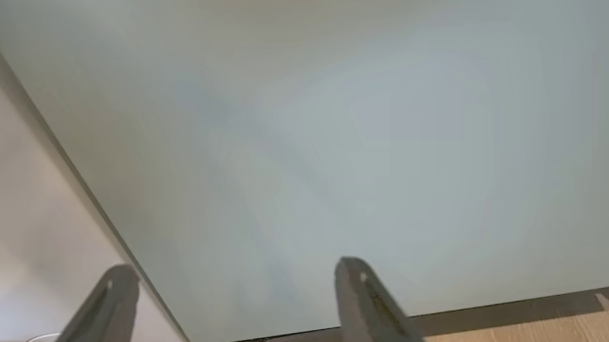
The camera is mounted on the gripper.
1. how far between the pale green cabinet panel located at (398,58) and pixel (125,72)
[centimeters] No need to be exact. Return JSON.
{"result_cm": 14}
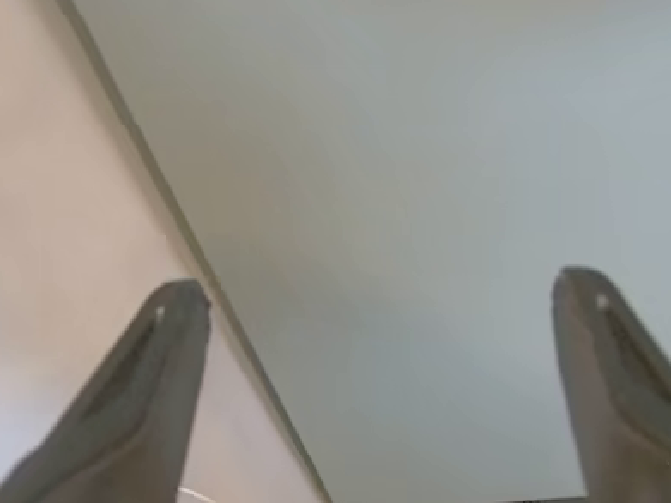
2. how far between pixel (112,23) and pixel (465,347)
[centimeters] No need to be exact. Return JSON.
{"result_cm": 20}
